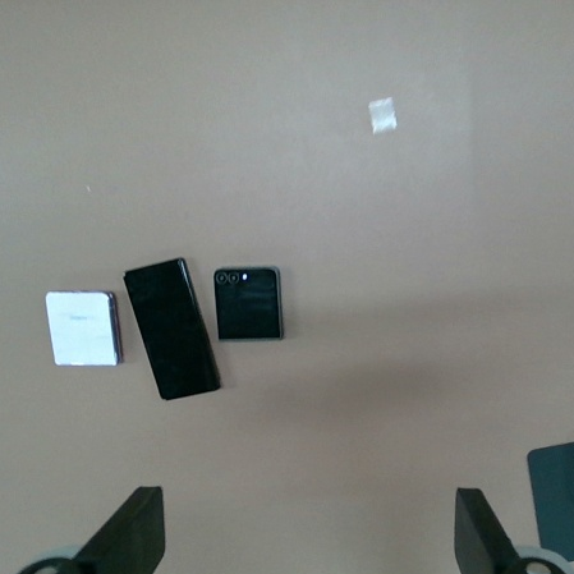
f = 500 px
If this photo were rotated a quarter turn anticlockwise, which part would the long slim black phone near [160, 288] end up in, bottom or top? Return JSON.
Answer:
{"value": "bottom"}
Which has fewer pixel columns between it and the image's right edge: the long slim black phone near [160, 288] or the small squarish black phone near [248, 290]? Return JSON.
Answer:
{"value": "the small squarish black phone"}
